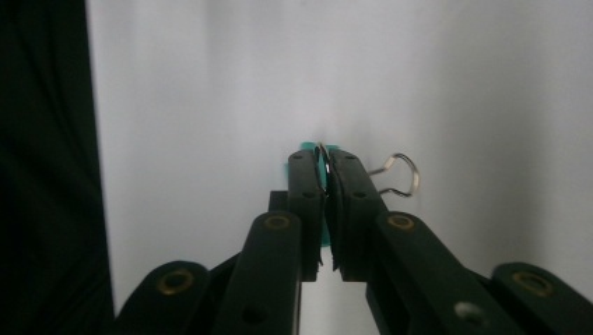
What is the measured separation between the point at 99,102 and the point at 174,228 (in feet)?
0.252

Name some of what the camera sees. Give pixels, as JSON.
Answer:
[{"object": "teal binder clip", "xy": [322, 169]}]

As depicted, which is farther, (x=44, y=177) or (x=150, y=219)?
(x=44, y=177)

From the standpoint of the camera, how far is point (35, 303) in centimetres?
24.7

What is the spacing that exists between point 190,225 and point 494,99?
159 millimetres

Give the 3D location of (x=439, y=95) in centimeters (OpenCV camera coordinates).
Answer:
(6.8, -3.4, 14.2)

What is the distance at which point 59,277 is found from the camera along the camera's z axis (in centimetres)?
25.2

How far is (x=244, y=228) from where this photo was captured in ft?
0.500

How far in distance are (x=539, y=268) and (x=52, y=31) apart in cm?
32.2

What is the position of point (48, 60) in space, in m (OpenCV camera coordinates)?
(-0.194, -0.084, 0.236)

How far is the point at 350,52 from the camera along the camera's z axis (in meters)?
0.146

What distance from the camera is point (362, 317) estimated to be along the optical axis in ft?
0.484

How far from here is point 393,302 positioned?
0.065 m

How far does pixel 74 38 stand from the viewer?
0.776 ft

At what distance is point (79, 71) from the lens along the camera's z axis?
239mm

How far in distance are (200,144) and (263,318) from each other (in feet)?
0.386

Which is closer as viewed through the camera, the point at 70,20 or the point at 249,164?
the point at 249,164

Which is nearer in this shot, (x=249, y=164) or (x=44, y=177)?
(x=249, y=164)
